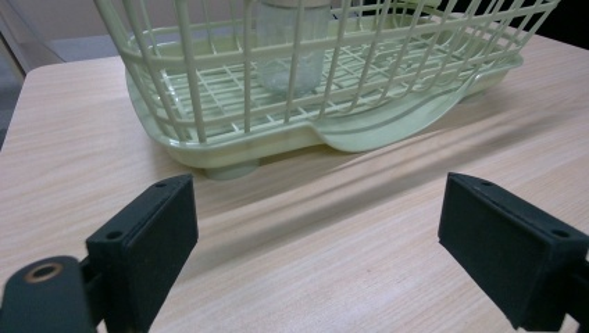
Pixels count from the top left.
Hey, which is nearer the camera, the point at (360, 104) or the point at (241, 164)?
When the point at (360, 104) and the point at (241, 164) are compared by distance to the camera, the closer is the point at (241, 164).
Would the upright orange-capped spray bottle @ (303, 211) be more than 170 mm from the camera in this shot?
I can't tell, because I don't see any upright orange-capped spray bottle.
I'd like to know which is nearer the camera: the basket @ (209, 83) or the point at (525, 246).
Of the basket @ (209, 83) and the point at (525, 246), the camera is closer to the point at (525, 246).
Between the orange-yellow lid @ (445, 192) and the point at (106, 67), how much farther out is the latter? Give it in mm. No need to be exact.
I don't see an orange-yellow lid.
